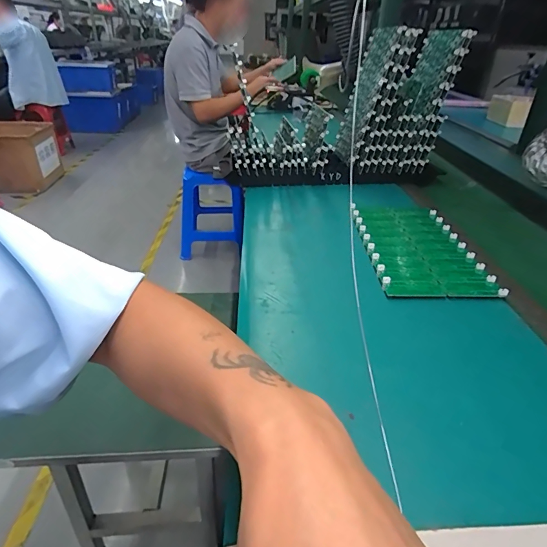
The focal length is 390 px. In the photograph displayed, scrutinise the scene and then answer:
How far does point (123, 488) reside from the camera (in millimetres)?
1053

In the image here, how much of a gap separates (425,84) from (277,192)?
34.8cm

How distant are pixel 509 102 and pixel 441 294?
1298 millimetres

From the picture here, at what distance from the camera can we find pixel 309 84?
1.422 metres

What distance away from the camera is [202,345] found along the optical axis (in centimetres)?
24.6

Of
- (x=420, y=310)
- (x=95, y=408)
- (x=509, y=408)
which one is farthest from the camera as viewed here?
(x=95, y=408)

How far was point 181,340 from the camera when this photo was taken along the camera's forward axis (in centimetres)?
25.8

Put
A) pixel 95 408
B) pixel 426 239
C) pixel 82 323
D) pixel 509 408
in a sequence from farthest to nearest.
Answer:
pixel 95 408
pixel 426 239
pixel 509 408
pixel 82 323

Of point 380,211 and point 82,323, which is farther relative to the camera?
point 380,211

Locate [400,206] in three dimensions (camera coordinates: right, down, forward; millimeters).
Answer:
(218, -115, 657)

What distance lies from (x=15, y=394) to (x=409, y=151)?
27.47 inches

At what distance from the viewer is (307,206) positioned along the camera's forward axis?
0.647 m

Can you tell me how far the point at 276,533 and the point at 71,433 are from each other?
0.690 metres

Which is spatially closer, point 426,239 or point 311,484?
point 311,484

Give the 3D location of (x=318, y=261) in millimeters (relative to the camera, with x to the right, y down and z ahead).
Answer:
(61, -17, 525)

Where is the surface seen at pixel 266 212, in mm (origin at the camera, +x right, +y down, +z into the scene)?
(-11, -101, 637)

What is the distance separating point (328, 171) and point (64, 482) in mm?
751

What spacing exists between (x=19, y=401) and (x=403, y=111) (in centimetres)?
70.7

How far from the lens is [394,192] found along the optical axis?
71.6 cm

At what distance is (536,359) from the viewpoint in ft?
1.175

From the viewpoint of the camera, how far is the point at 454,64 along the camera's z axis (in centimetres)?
64.1

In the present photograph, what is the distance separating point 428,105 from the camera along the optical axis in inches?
27.78

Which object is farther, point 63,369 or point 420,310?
point 420,310
